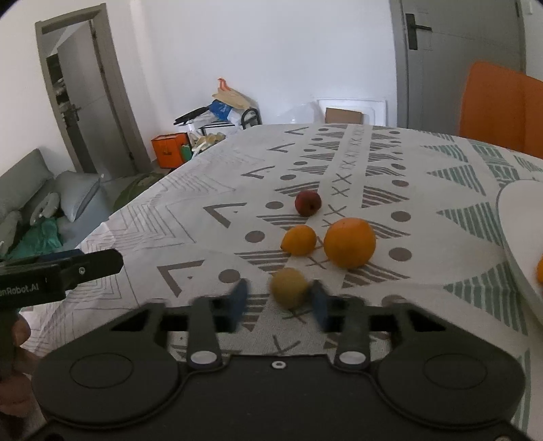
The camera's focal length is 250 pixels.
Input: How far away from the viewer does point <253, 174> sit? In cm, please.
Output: 32.2 centimeters.
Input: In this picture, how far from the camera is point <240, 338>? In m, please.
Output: 0.151 meters.
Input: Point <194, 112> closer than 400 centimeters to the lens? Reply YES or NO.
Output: YES.
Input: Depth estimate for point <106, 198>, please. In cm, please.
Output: 142.9 centimeters.
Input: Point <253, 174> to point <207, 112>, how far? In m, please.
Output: 1.784 meters.
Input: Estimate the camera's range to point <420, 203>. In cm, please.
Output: 22.0 centimeters.
